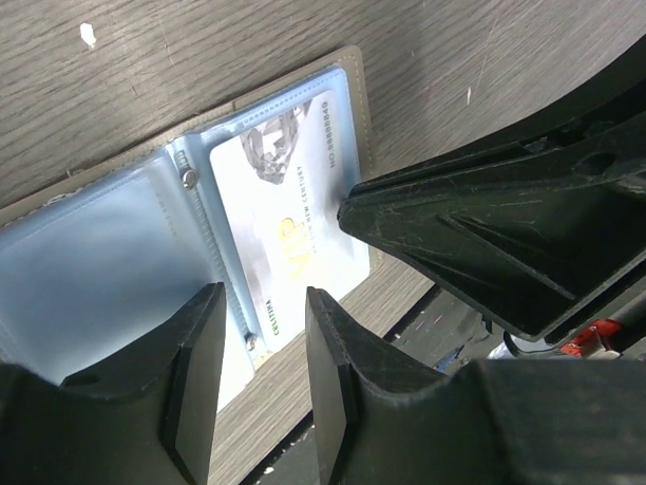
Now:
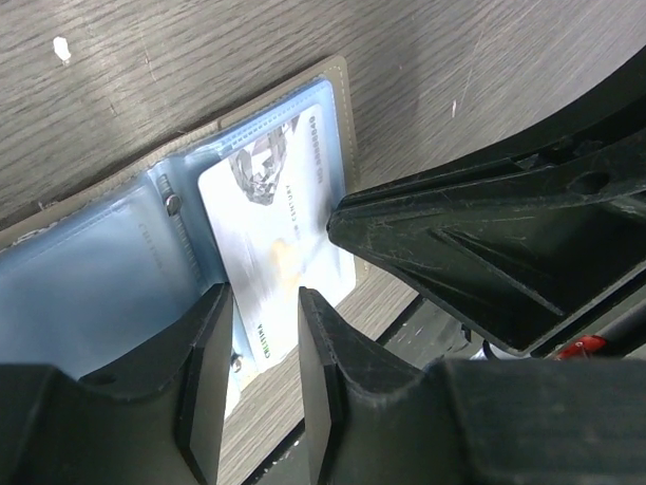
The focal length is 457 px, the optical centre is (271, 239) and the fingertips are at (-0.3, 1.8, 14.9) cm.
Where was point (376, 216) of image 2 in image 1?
[384, 203]
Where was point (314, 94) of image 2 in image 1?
[327, 81]
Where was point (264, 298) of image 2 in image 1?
[274, 274]
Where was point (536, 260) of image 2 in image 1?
[547, 244]
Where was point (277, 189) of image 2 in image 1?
[287, 170]
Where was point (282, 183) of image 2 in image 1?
[293, 164]
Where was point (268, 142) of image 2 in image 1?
[280, 123]
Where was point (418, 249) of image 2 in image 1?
[427, 236]
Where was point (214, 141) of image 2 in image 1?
[229, 120]
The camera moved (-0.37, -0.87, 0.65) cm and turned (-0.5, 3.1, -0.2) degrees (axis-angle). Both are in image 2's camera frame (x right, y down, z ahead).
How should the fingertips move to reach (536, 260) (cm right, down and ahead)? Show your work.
Same point in image 1: (547, 244)
Lens distortion: small
With the camera's turn undone = (547, 244) rotated by (0.5, -3.1, 0.2) degrees = (514, 241)
Disparity in x = 514 - 536 = -22 px
Pixels from centre = 514 - 271 = 243 px
Depth = (focal length * move right - pixels from centre * move ahead) / disparity = (457 * (-0.37) - 243 * 0.65) / (-22) = (-169.09 - 157.95) / (-22) = -327.04 / (-22) = 14.9 cm
Right of the camera = (x - centre x) * depth / focal length = (536 - 271) * 14.9 / 457 = 8.6 cm
Down from the camera = (y - centre y) * depth / focal length = (260 - 239) * 14.9 / 457 = 0.7 cm
From the fingertips = (right, down, depth) - fingertips = (8.6, 0.7, 14.9) - (-0.3, 1.8, 14.9) = (8.9, -1.1, 0.0) cm
Between the fingers? no
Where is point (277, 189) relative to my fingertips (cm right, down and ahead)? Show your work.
Same point in image 1: (287, 170)
Lens distortion: small
With the camera's turn undone = (287, 170) rotated by (0.5, -3.1, 0.2) degrees = (263, 166)
Disparity in y = 166 - 189 = -23 px
Pixels from centre = 166 - 239 = -73 px
Depth = (focal length * move down - pixels from centre * move ahead) / disparity = (457 * (-0.87) - (-73) * 0.65) / (-23) = (-397.59 - (-47.45)) / (-23) = -350.14 / (-23) = 15.2 cm
Right of the camera = (x - centre x) * depth / focal length = (277 - 271) * 15.2 / 457 = 0.2 cm
Down from the camera = (y - centre y) * depth / focal length = (189 - 239) * 15.2 / 457 = -1.7 cm
From the fingertips = (right, down, depth) - fingertips = (0.2, -1.7, 15.2) - (-0.3, 1.8, 14.9) = (0.5, -3.5, 0.3) cm
Between the fingers? no
